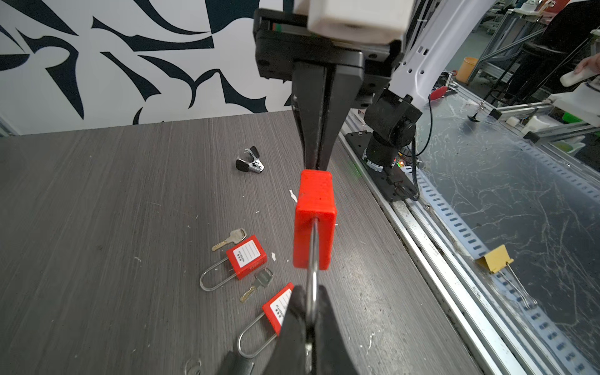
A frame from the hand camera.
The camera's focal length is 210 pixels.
> Less than 0.54 m between the lens and the yellow binder clip @ (494, 261)?
Yes.
> What is the Euclidean distance between the staple remover @ (249, 163) and the silver shackle @ (314, 260)?
About 0.355 m, straight-line.
> What's the as-the-crow-flies distance from pixel (331, 236) to the yellow binder clip @ (494, 261)?
About 0.364 m apart.
> How much further away from here is the staple remover @ (249, 163) than the silver shackle @ (314, 260)?
It's 0.329 m deeper.
> At what distance from the camera does pixel (232, 22) appear?
Roughly 0.471 m from the viewpoint.
> Please tell me whether pixel (151, 266) or pixel (500, 169) is farther from the camera.
The farther one is pixel (500, 169).
